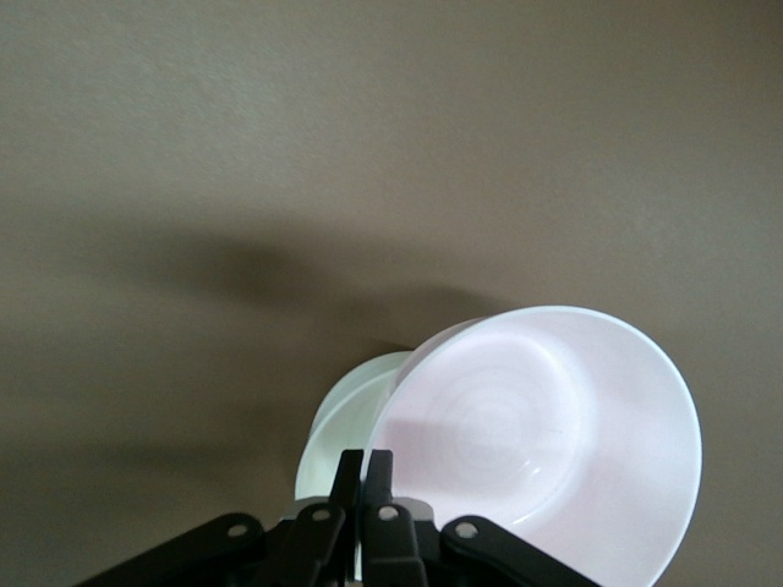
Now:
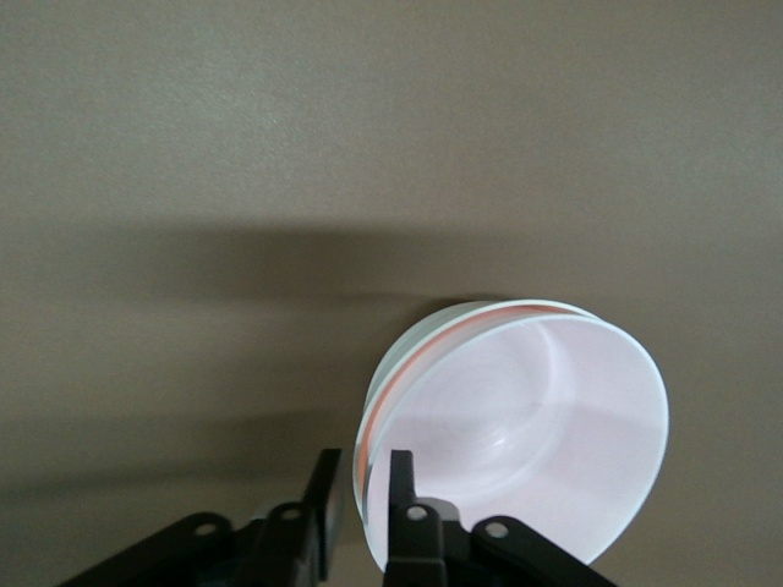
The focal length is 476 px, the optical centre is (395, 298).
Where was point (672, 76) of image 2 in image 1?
[598, 206]
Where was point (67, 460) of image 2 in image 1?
[53, 425]
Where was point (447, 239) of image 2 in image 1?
[405, 298]
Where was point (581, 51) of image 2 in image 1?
[534, 176]
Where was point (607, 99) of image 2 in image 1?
[547, 214]
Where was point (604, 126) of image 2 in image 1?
[542, 234]
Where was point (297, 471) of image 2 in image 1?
[247, 465]
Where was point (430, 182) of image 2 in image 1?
[400, 252]
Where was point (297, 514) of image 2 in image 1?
on the gripper
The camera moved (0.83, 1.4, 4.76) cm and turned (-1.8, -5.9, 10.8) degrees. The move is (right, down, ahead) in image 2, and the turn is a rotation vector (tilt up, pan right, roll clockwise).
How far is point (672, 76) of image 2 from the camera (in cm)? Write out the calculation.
Match in image 1: (598, 206)
Lens distortion: small
Corrected for the turn = (598, 206) rotated by (1.8, 5.9, -10.8) degrees = (636, 142)
Parallax in y = 142 - 76 = 66 px
Pixels from centre = 142 - 298 = -156 px
Depth = (focal length · move down - pixels from centre · move ahead) / parallax = (476 · 1.4 - (-156) · 4.76) / 66 = (666.4 - (-742.56)) / 66 = 1408.96 / 66 = 21.3 cm
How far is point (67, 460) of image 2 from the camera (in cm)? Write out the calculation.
Match in image 1: (53, 425)
Lens distortion: small
Corrected for the turn = (53, 425) rotated by (1.8, 5.9, -10.8) degrees = (150, 455)
Parallax in x = 150 - 67 = 83 px
Pixels from centre = 150 - 395 = -245 px
Depth = (focal length · move right - pixels from centre · move ahead) / parallax = (476 · 0.83 - (-245) · 4.76) / 83 = (395.08 - (-1166.2)) / 83 = 1561.28 / 83 = 18.8 cm
